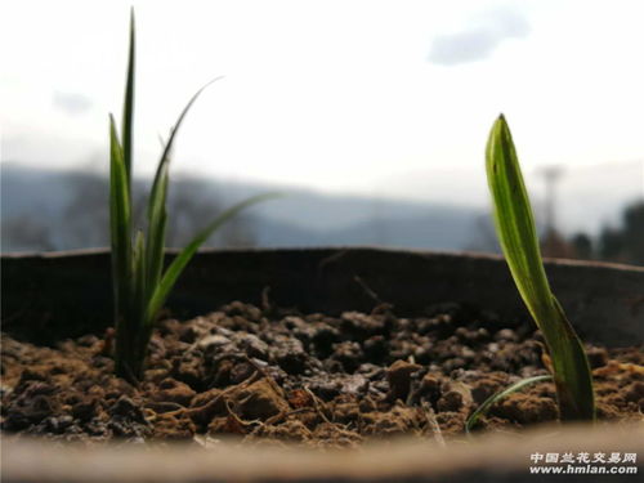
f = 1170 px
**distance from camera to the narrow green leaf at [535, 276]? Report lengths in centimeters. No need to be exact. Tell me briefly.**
Looking through the camera, the narrow green leaf at [535, 276] is about 25 cm away.

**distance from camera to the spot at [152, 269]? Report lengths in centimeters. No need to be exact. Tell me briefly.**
Looking through the camera, the spot at [152, 269] is about 32 cm away.

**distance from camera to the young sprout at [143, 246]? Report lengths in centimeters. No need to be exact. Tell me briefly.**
Looking through the camera, the young sprout at [143, 246] is about 33 cm away.

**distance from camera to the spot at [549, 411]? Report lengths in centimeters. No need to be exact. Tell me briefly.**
Looking through the camera, the spot at [549, 411] is about 28 cm away.

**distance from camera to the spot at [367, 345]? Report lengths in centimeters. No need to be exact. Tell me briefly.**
Looking through the camera, the spot at [367, 345] is about 35 cm away.

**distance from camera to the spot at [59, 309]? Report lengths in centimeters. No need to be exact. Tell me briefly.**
Looking through the camera, the spot at [59, 309] is about 41 cm away.

